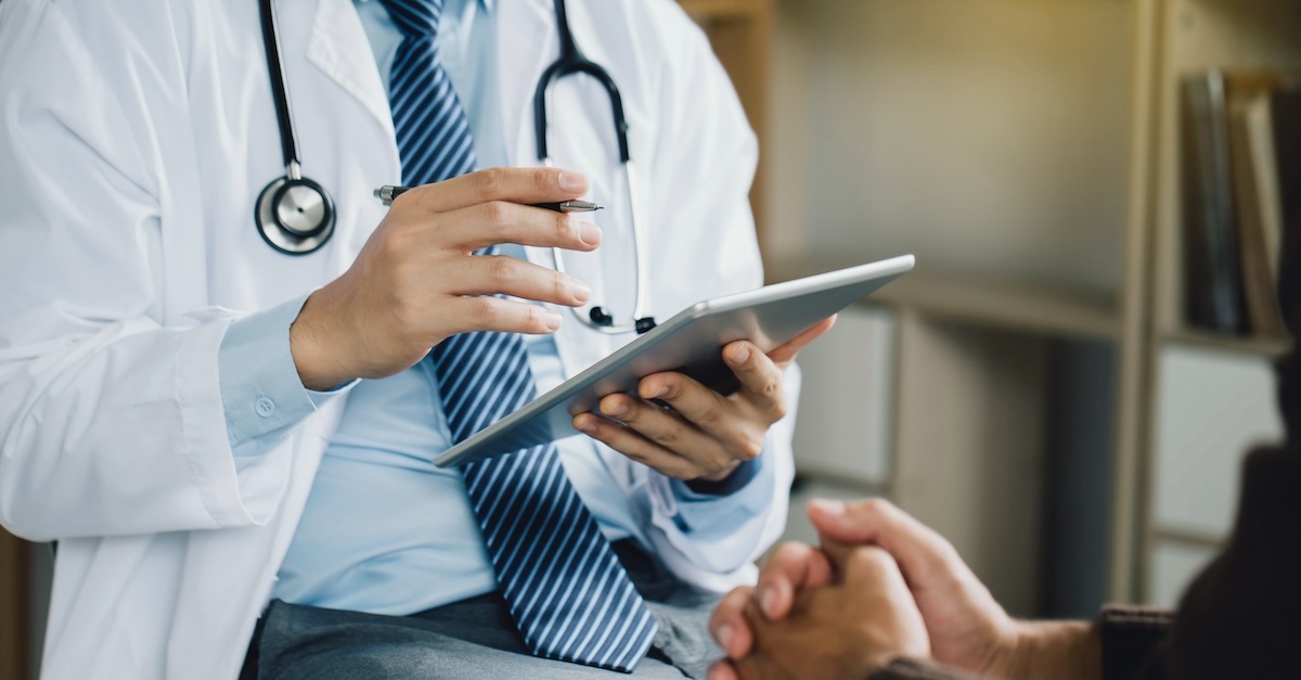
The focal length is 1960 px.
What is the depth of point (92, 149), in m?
1.113
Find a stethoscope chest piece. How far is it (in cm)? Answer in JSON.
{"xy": [294, 215], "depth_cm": 115.6}
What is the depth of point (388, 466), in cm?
118.1
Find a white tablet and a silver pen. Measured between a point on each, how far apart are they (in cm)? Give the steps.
White tablet: at (683, 354), depth ≈ 101.4 cm
Silver pen: at (559, 206), depth ≈ 102.3 cm
Gap across the image ≈ 10.0 cm
Depth gap = 102.3 - 101.4 = 0.9 cm
Straight-line distance = sqrt(gap across the image^2 + depth gap^2) = sqrt(10.0^2 + 0.9^2) = 10.0 cm
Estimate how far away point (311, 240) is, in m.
1.159
